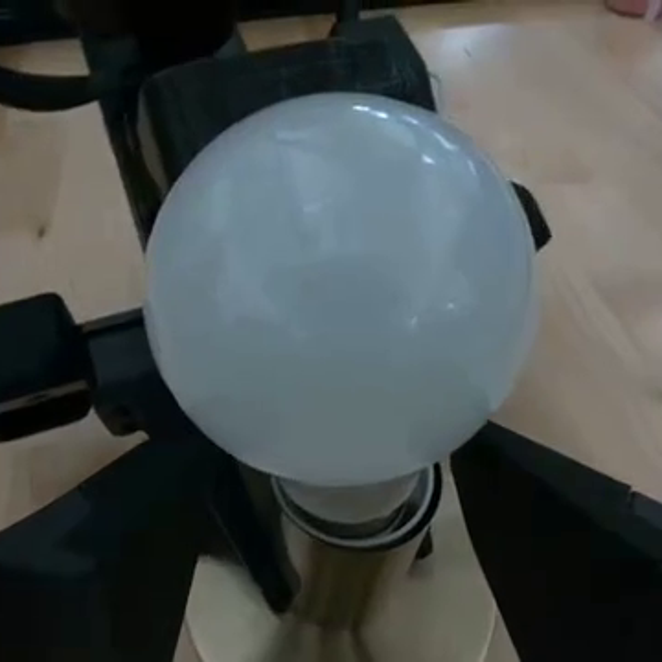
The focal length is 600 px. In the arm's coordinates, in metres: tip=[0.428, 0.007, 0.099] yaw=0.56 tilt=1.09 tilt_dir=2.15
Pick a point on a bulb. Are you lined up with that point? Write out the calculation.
Bulb: pixel (342, 276)
Where the gripper would land, going straight down: (324, 557)
Gap right in the image ≈ 0.000 m
Gap up in the image ≈ -0.007 m, ignoring height (the point only appears above the landing spot because of the viewpoint)
Image right, in the arm's axes = (cos(yaw), sin(yaw)) = (cos(0.56), sin(0.56)) = (0.847, 0.531)
Image up, in the arm's axes = (-sin(yaw), cos(yaw)) = (-0.531, 0.847)
Move = gap right × image right + gap up × image up = 0.000 × (0.847, 0.531) + (-0.007) × (-0.531, 0.847) = (0.004, -0.006) m
Goal = tip + move = (0.428, 0.007) + (0.004, -0.006) = (0.432, 0.001) m
Distance to move = √(0.004² + (-0.006)²) = 0.007 m
Lined up (within 0.02 m)? 0.007 < 0.02, so yes
